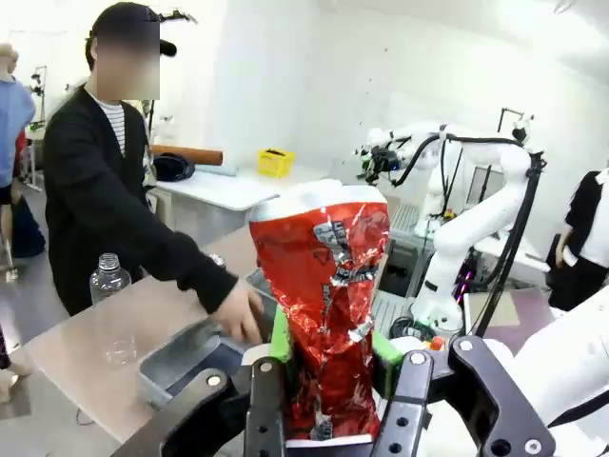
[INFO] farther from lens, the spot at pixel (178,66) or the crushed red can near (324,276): spot at pixel (178,66)
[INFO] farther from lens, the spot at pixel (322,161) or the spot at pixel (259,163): spot at pixel (322,161)
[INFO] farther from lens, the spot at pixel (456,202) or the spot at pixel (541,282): spot at pixel (456,202)
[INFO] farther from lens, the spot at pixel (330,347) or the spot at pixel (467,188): spot at pixel (467,188)
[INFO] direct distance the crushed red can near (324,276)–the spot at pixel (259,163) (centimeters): 274
